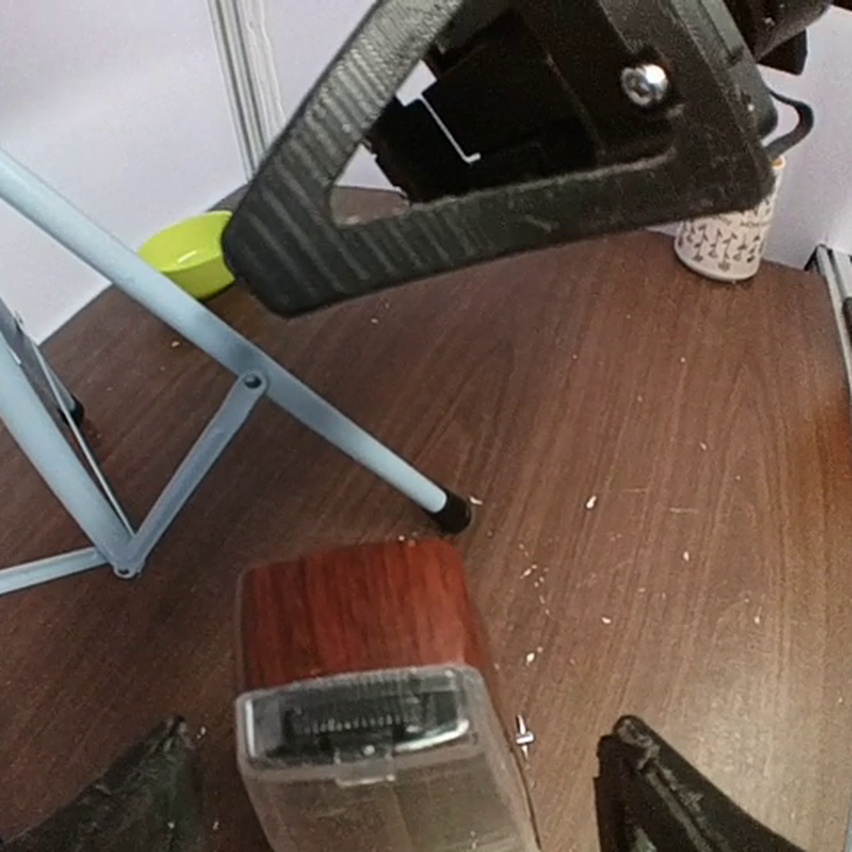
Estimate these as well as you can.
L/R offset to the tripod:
Left by 153 millimetres
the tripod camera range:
203 millimetres
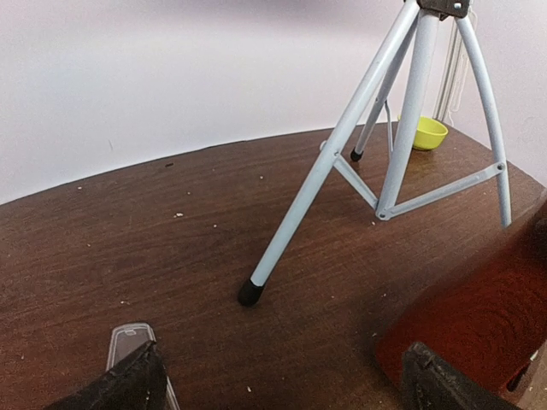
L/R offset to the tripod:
Right by 115 millimetres
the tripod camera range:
187 millimetres
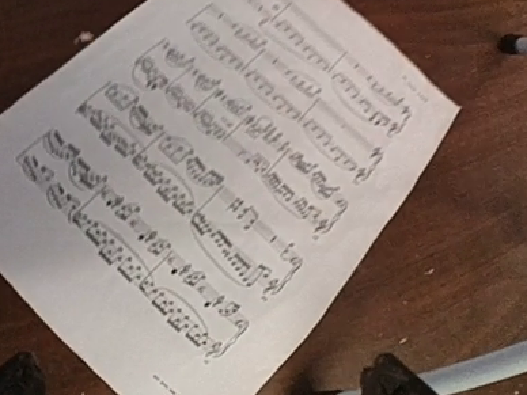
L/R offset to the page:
Left by 12 millimetres
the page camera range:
250 millimetres
